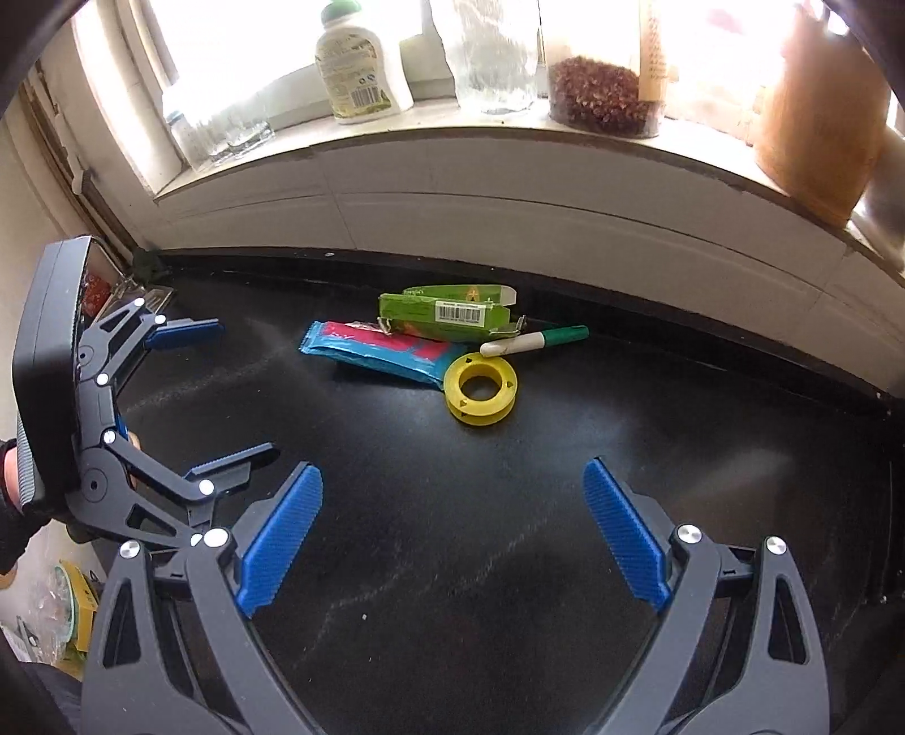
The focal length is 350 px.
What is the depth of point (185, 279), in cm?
49.5
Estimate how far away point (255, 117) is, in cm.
28.1
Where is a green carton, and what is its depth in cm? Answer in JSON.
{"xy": [466, 312], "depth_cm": 26.1}
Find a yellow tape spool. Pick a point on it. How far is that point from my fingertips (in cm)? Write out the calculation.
Where the fingertips would meet: pixel (457, 466), depth ≈ 12.9 cm
Yellow tape spool: pixel (473, 411), depth ≈ 25.0 cm
Ahead = object depth − fingertip depth = 25.0 − 12.9 = 12.1 cm
Right of the fingertips ≈ 1.2 cm
Down from the fingertips ≈ -0.7 cm
Straight-line distance = √(ahead² + right² + down²) = √(12.1² + 1.2² + (-0.7)²) = 12.2 cm
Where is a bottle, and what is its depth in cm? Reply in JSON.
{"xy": [369, 90], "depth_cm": 20.9}
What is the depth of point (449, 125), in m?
0.196
